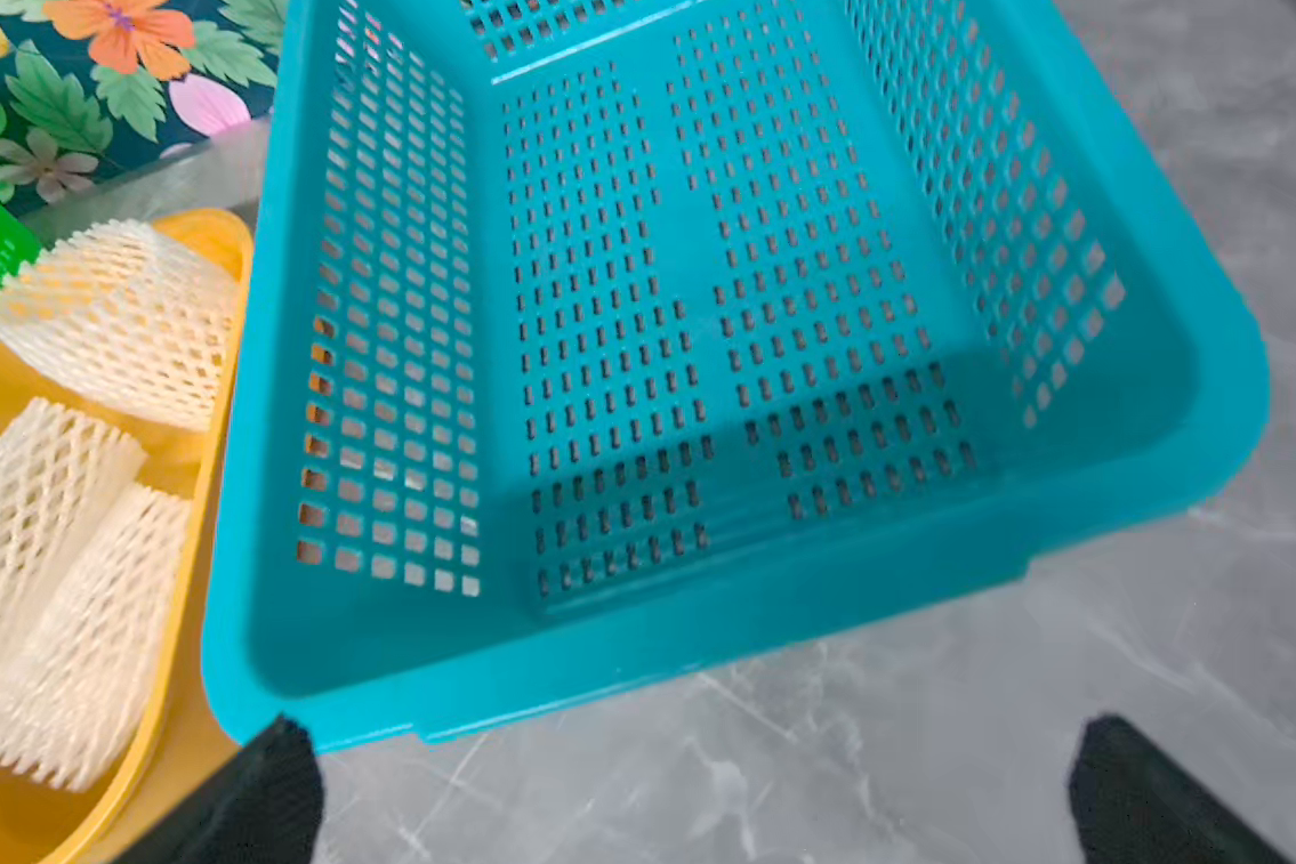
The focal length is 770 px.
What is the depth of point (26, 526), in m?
0.304
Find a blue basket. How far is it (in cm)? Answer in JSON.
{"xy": [749, 315], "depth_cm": 31.9}
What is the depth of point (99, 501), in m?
0.330
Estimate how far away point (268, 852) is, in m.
0.083
